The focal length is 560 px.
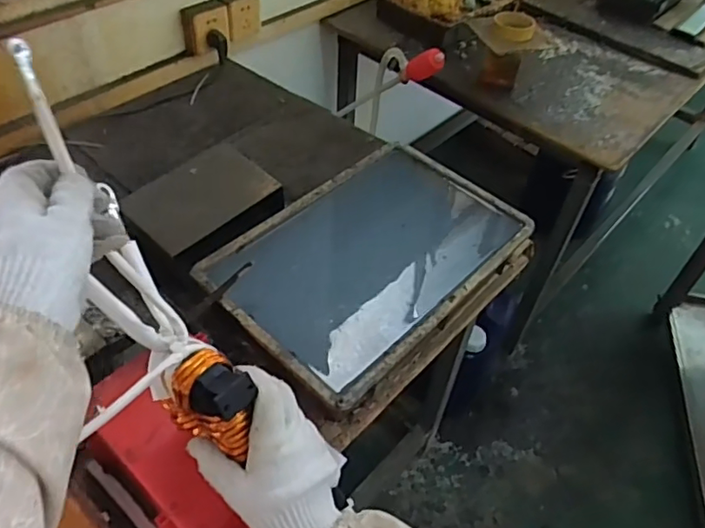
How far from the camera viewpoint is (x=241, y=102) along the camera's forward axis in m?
1.165

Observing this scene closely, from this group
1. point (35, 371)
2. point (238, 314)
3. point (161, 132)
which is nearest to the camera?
point (35, 371)

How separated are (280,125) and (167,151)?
0.222m

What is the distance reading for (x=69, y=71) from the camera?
105.0cm

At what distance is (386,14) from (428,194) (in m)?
0.774

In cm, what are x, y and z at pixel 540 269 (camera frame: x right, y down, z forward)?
(47.4, 1.4, 141.2)

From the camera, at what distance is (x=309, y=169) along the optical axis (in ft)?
3.375

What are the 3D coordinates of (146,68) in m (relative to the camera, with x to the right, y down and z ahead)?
(-0.421, -0.401, 1.162)

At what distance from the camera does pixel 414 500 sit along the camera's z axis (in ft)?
4.588

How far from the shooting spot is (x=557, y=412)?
1572mm

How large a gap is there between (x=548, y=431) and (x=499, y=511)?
26.6 centimetres

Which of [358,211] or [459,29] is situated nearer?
[358,211]

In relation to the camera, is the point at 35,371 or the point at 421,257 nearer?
the point at 35,371

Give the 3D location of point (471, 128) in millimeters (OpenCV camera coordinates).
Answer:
(511, -584, 2408)

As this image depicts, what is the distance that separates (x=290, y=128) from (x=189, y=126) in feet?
0.660

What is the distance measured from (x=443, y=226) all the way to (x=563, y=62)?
820mm

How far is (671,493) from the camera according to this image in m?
1.342

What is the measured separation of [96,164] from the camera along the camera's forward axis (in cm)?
101.1

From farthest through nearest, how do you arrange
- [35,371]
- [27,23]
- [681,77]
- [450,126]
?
[450,126]
[681,77]
[27,23]
[35,371]

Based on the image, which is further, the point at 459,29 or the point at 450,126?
the point at 450,126

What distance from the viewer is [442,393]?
1237 millimetres

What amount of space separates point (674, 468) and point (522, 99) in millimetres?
978

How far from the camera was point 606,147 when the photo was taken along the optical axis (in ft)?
3.754
